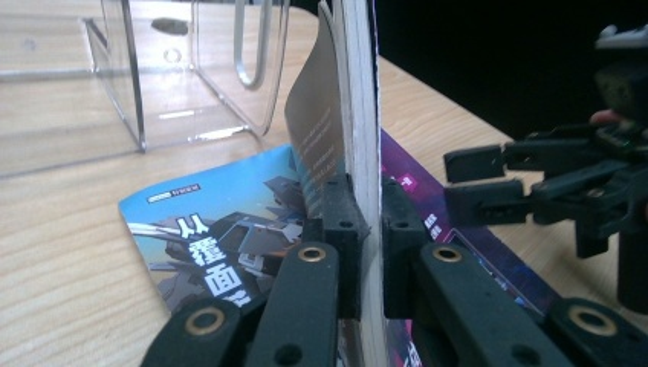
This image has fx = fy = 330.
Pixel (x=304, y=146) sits 17.5 cm from the camera.
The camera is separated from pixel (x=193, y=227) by 17.6 cm.
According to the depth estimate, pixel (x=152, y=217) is 17.5 cm from the camera.
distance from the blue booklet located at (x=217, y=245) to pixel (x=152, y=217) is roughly 3.9 cm
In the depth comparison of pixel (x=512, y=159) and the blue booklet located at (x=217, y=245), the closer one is the blue booklet located at (x=217, y=245).
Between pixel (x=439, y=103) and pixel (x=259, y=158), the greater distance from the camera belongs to pixel (x=439, y=103).
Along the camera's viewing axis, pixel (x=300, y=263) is 6.7 cm out.
